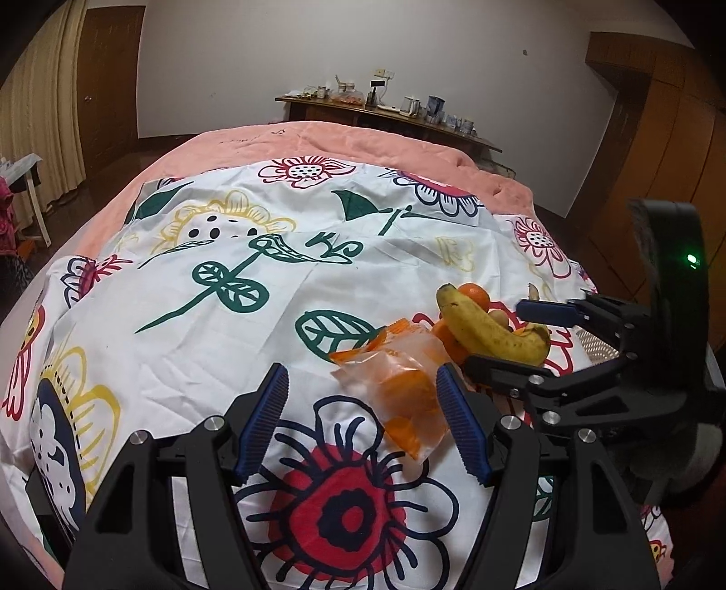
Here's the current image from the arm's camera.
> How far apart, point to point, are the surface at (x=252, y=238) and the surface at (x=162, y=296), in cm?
Close to 11.2 centimetres.
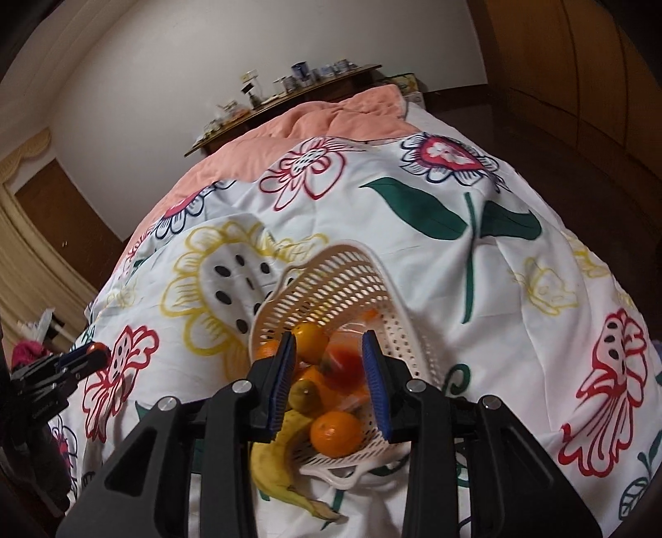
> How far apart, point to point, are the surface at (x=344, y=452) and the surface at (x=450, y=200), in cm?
Close to 29.8 centimetres.
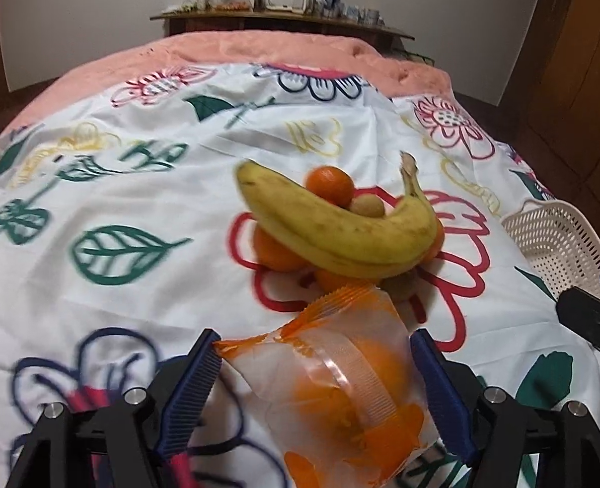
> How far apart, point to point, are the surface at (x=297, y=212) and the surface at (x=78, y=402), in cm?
Close to 13.2 centimetres.
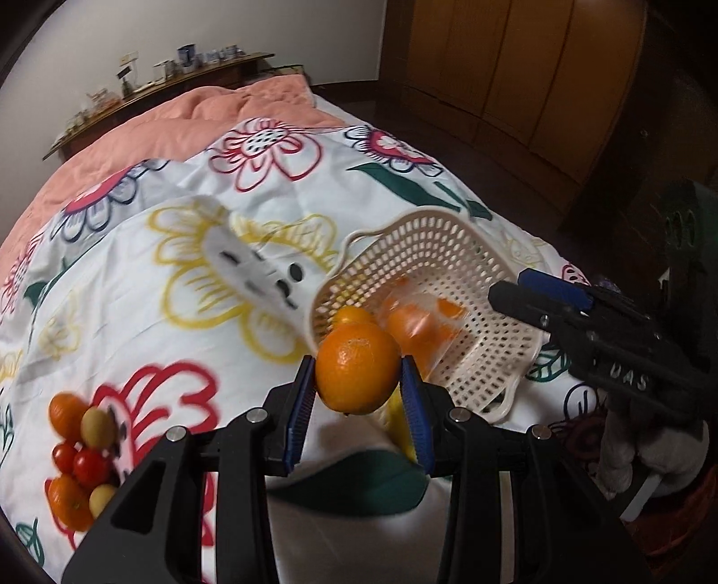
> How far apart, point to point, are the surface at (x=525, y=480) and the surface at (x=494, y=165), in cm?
Close to 192.0 centimetres.
